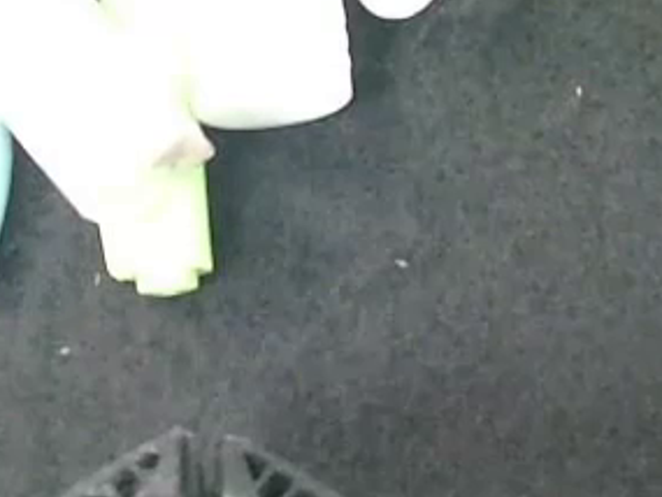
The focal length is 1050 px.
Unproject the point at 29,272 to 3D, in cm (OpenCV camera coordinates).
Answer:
(-4.2, 0.3, 14.3)

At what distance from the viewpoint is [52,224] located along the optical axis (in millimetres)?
144

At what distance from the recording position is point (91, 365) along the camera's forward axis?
5.55 inches

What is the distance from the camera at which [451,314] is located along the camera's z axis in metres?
0.14

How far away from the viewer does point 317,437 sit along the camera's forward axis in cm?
13.8

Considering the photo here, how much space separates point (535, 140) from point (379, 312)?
30 mm

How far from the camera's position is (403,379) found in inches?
5.45

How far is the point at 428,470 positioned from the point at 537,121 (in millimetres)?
48

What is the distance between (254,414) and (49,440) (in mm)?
28

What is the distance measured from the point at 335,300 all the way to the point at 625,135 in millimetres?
43

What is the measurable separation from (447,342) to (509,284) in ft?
0.04

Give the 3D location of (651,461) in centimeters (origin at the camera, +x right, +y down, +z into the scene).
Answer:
(4.1, 2.7, 13.6)

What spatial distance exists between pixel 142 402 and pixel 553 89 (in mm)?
69

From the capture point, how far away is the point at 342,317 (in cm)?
14.0

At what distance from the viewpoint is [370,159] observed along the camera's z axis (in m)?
0.14

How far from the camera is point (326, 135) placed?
143 mm

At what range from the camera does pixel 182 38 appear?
0.438 ft

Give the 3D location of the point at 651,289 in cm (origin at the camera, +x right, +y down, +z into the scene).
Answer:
(4.1, 0.5, 13.8)
